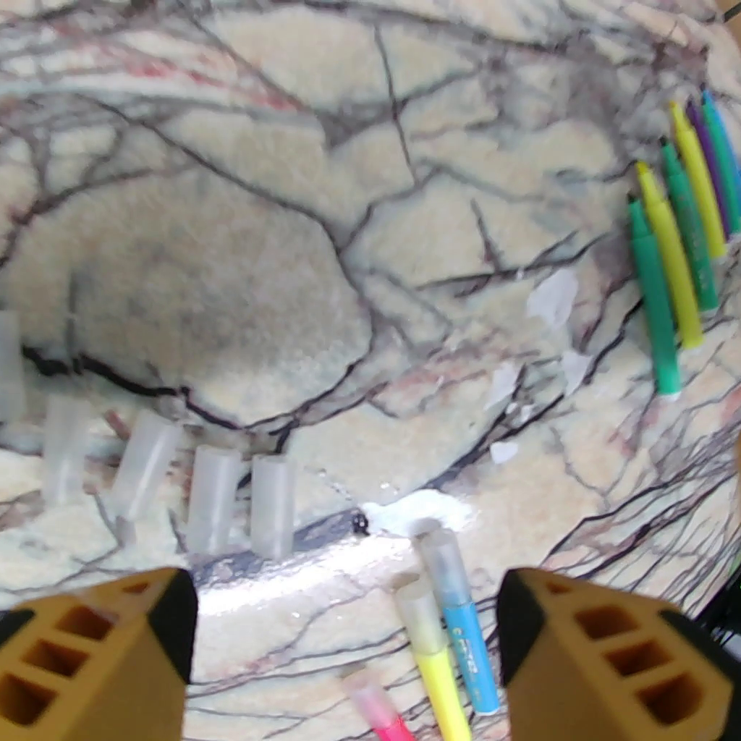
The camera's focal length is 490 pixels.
Query: If a marble started at the green pen at pixel (678, 186) and rolled straight toward the left edge of the photo, would it cross the photo's centre line?
Result: yes
Query: Suppose each object is pasted where the other one was. Is the blue pen at pixel (440, 546) now to the left or right of the green pen at pixel (678, 186)?
Result: right
